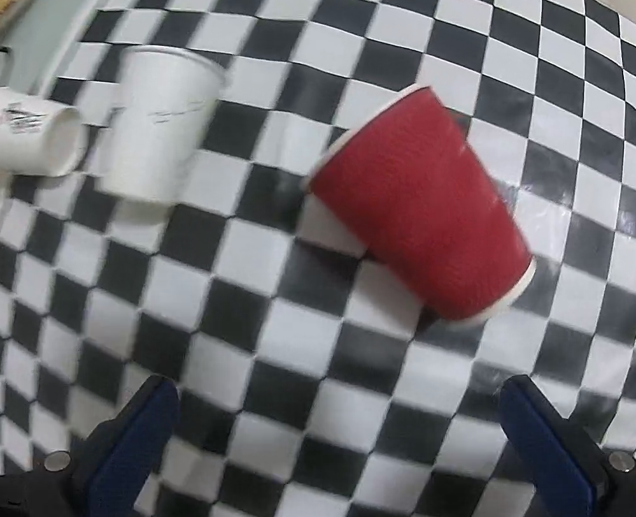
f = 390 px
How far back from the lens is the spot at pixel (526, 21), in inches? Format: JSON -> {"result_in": 9.7}
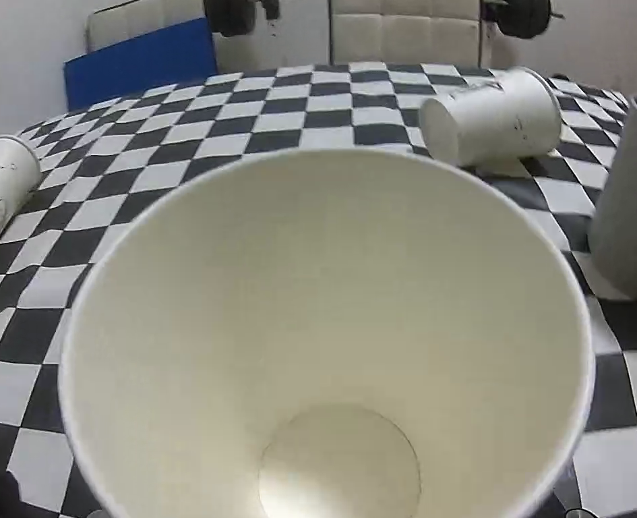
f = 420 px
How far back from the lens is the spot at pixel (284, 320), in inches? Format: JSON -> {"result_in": 4.5}
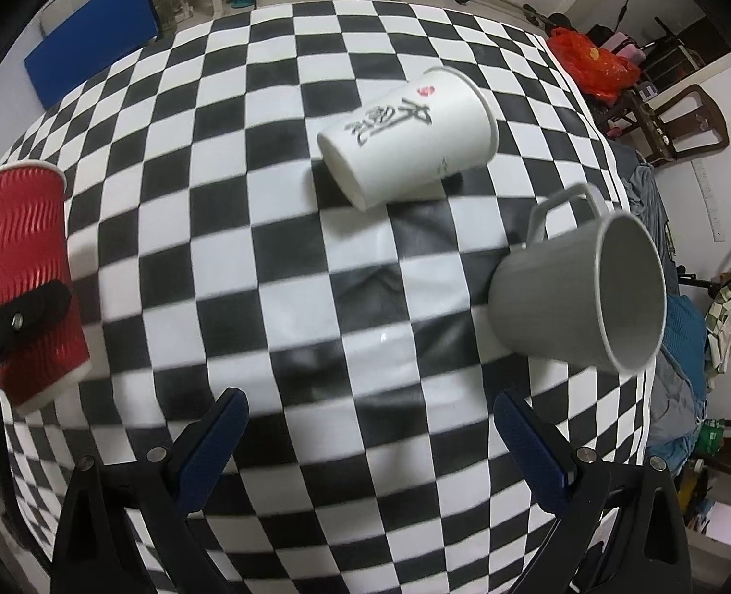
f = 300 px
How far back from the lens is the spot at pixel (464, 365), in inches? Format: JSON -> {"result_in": 7.5}
